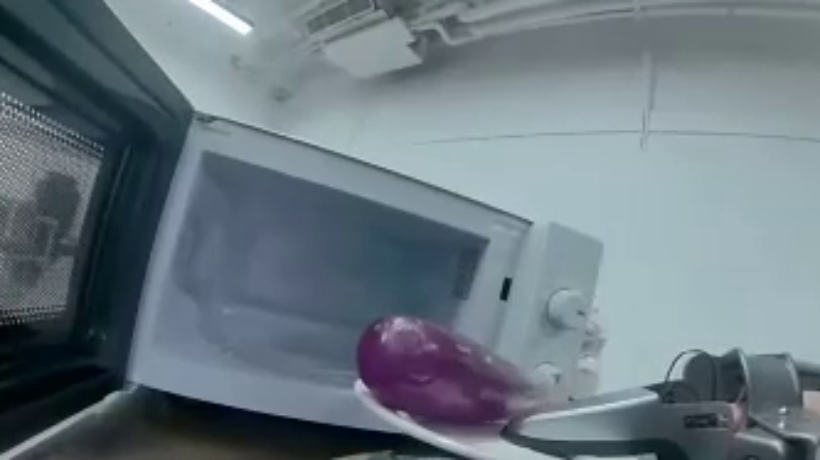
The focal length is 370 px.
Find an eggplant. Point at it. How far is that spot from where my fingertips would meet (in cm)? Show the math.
Where the fingertips would meet: at (430, 435), depth: about 11.0 cm
Eggplant: at (439, 372), depth: about 16.7 cm
Ahead = object depth - fingertip depth = 16.7 - 11.0 = 5.7 cm
Right of the fingertips: about 0.8 cm
Down from the fingertips: about -0.4 cm
Straight-line distance = sqrt(ahead^2 + right^2 + down^2) = sqrt(5.7^2 + 0.8^2 + (-0.4)^2) = 5.8 cm
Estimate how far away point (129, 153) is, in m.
0.210
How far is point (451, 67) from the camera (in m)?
2.926
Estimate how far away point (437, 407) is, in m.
0.168
